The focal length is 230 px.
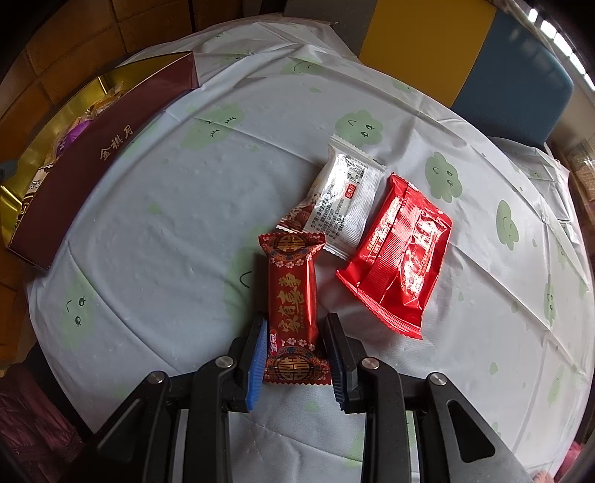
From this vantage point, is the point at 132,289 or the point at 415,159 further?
the point at 415,159

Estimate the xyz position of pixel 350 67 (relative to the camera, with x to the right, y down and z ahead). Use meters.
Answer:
(0.079, -0.279, 0.236)

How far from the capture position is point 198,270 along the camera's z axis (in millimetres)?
127

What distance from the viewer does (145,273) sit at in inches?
4.81

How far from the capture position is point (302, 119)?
0.18m

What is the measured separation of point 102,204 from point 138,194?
1.61 inches

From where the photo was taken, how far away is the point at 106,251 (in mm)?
123

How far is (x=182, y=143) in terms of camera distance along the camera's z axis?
0.16 meters

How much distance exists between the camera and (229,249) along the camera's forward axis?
0.436 feet

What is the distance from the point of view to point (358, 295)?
0.12 meters

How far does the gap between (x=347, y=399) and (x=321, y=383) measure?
0.04 m

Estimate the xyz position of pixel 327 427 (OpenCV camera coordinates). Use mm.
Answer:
(18, 94, 101)

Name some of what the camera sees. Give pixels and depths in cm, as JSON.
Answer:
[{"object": "worktop", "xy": [186, 223], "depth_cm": 13.6}, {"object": "white packet", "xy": [344, 196], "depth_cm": 14.0}, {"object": "dark red snack bar", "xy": [294, 308], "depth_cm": 10.9}, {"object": "red packet", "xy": [396, 253], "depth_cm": 12.7}]

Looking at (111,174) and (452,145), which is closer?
(111,174)

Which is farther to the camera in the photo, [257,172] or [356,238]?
[257,172]

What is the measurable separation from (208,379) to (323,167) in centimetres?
15.4

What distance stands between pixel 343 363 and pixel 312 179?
0.408 feet

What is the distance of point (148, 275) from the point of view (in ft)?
0.40
